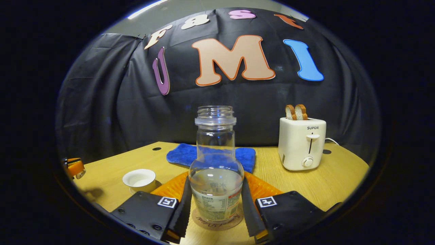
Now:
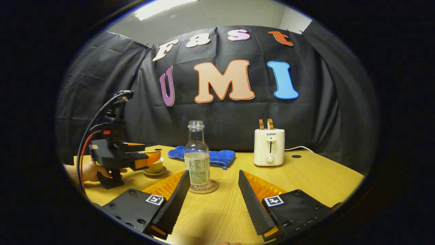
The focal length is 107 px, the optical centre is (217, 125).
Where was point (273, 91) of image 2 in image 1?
[296, 71]
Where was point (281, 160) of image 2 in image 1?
[318, 161]
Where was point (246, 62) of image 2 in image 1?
[259, 38]
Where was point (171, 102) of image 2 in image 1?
[167, 89]
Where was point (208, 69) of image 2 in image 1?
[211, 45]
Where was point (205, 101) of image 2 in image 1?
[210, 84]
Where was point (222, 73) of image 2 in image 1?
[230, 49]
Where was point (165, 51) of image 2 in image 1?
[157, 38]
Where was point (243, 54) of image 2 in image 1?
[253, 30]
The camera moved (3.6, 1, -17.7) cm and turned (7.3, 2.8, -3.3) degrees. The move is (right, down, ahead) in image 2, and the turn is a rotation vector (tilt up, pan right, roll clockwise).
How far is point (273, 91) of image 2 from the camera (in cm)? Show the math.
Same point in image 1: (296, 71)
Lens distortion: too large to triangulate
Estimated depth ≈ 61.2 cm
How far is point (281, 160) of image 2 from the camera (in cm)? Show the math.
Same point in image 1: (318, 161)
Lens distortion: too large to triangulate
Estimated depth ≈ 39.1 cm
